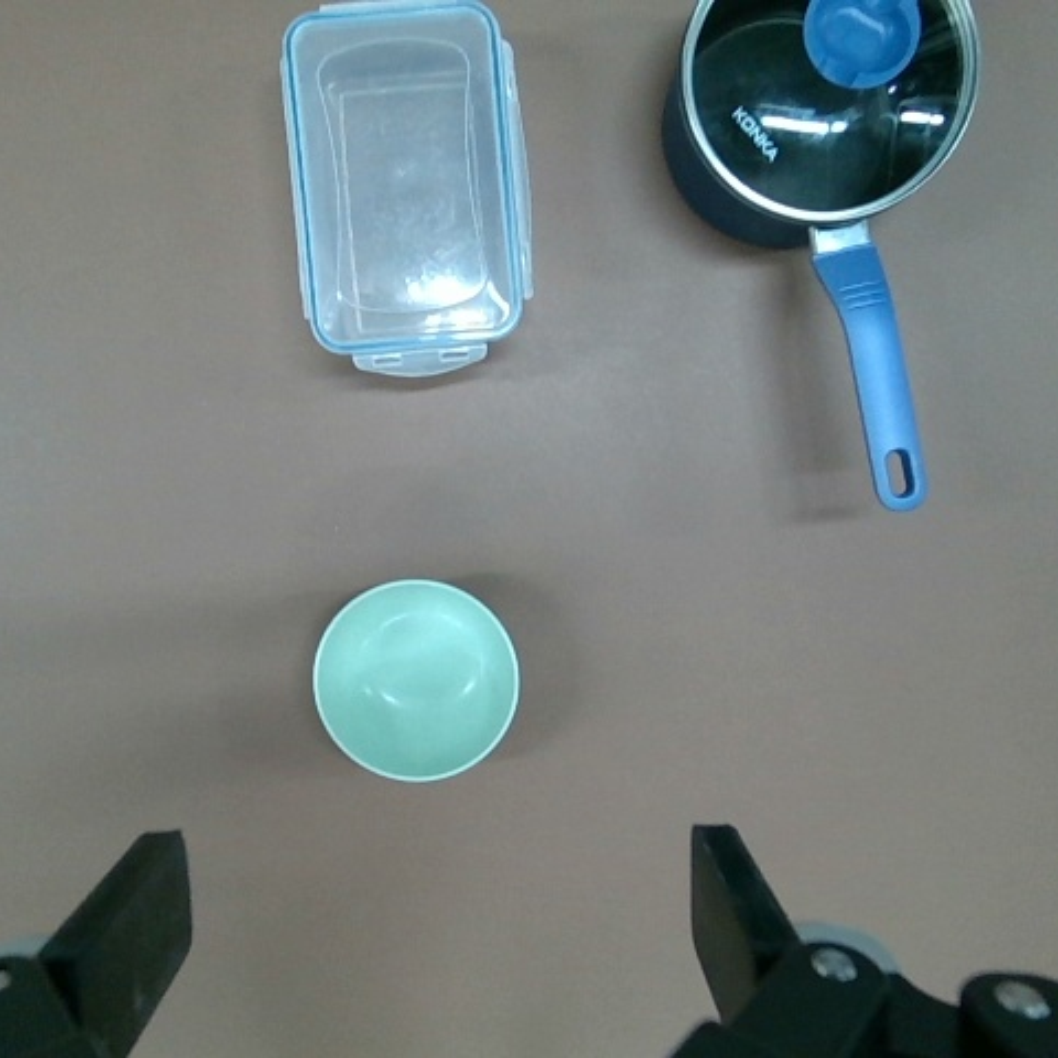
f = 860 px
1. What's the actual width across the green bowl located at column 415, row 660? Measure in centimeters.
It measures about 13.5 cm.
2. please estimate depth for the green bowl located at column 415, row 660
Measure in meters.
Looks like 0.599 m.
